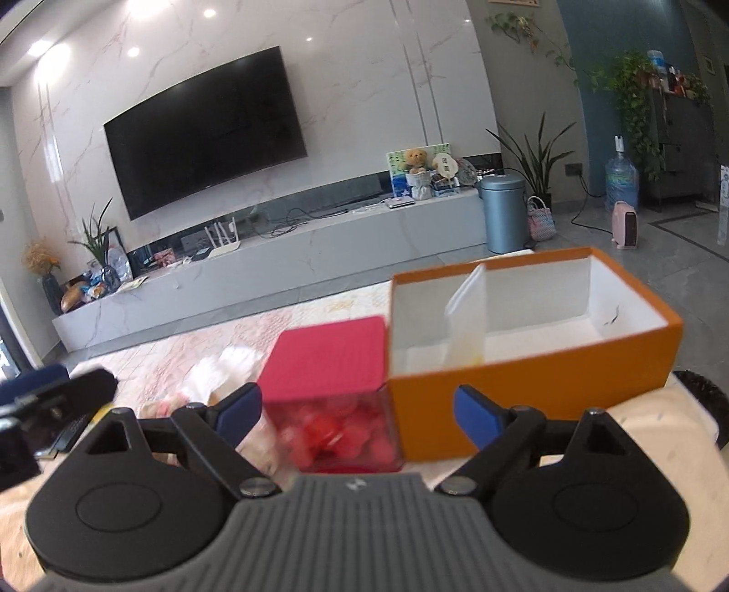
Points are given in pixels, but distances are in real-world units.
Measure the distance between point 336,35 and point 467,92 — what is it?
832 millimetres

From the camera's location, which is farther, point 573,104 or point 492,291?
point 573,104

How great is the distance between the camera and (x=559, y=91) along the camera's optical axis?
165.7 cm

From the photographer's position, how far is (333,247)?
1798 mm

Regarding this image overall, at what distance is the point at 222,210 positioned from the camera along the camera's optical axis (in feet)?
6.13

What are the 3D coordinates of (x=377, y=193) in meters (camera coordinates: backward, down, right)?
(-1.931, -0.667, 0.108)

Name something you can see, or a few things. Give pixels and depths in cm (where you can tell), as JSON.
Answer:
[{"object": "pink-patterned table", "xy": [319, 313]}, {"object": "orange box", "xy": [528, 382], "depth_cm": 24.7}, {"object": "blue bin", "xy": [504, 214], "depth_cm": 157.8}, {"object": "black television", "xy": [205, 132], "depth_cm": 157.3}, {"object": "long grey console", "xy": [274, 264], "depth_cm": 181.0}, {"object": "lidded clear box", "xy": [332, 387]}]

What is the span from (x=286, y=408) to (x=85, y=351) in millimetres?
2469

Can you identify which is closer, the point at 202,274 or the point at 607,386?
the point at 607,386

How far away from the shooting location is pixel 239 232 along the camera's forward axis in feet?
6.36

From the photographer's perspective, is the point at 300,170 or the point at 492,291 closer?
the point at 492,291

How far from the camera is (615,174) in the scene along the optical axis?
5.741 feet

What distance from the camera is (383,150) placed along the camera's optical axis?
181.2 cm

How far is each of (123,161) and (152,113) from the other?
1.133ft

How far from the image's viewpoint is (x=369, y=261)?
6.055ft

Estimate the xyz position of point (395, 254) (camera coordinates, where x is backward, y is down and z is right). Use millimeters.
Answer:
(-1839, -287, 196)

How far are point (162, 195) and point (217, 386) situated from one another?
1.82 meters

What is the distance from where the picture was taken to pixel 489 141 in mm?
1816
